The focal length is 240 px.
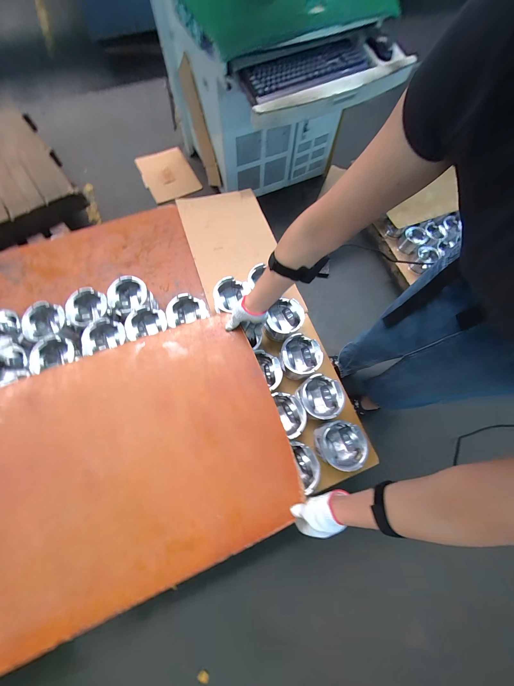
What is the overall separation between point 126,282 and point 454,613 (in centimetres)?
196.0

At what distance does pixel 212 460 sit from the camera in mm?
559

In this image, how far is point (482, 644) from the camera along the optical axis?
1039 mm

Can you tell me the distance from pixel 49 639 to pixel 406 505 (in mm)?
662

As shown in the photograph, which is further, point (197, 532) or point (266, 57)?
point (266, 57)

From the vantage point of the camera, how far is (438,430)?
95.5 cm

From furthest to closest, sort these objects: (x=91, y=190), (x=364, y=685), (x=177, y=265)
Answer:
(x=91, y=190) > (x=364, y=685) > (x=177, y=265)

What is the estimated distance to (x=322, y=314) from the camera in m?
1.398

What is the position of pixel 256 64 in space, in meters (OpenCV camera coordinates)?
(-0.003, -0.997, 0.862)

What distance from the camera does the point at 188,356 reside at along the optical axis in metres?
0.606

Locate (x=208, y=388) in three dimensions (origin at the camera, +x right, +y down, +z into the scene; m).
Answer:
(-0.122, 0.113, 0.602)

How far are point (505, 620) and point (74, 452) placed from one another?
190.1 centimetres

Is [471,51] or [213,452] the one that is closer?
[471,51]

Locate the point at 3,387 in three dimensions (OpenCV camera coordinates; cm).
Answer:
(-60.9, 10.8, 57.9)

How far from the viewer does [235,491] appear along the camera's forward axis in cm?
54.0

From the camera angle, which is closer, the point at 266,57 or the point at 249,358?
the point at 249,358

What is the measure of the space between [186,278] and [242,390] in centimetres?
44.4

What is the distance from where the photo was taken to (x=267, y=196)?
5.146 feet

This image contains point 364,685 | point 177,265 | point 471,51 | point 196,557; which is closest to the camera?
point 471,51

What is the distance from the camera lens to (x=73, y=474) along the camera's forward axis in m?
0.529

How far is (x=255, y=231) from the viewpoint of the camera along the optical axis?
90.6 centimetres

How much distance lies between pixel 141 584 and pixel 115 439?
10.87 inches

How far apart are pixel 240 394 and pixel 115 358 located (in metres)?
0.326
